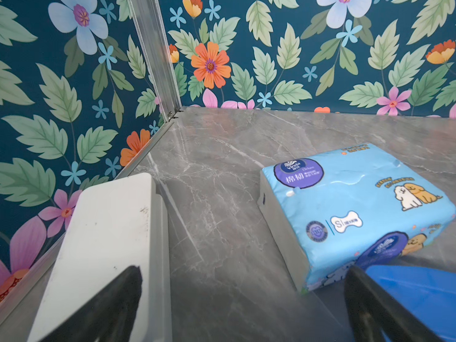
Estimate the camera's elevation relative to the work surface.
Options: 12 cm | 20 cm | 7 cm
20 cm
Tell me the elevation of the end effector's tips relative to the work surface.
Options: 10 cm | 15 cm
10 cm
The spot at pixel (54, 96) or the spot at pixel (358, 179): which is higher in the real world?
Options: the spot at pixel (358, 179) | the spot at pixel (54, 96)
the spot at pixel (54, 96)
